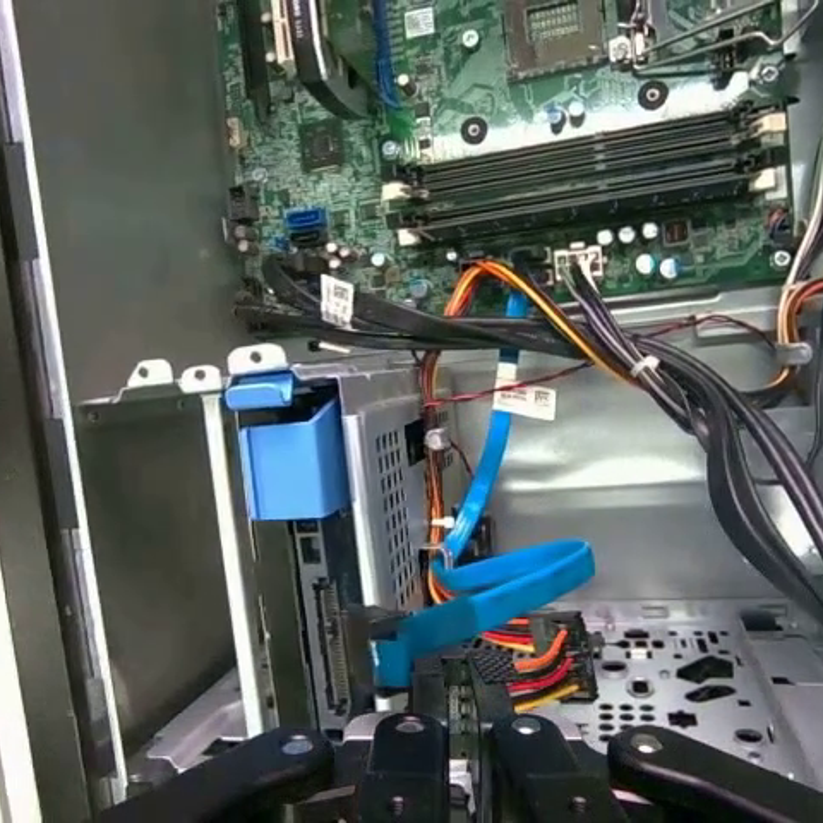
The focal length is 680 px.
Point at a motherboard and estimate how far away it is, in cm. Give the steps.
Location: (414, 138)
Edges: (234, 155), (787, 155)
Size in pixels = 787 - 234 = 553 px
Real size ~ 24.3 cm
Distance = focal length * real size / size in pixels = 680 * 24.3 / 553 = 29.9 cm
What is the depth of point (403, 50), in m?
0.31
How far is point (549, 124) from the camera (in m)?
0.29
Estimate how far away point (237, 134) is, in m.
0.33
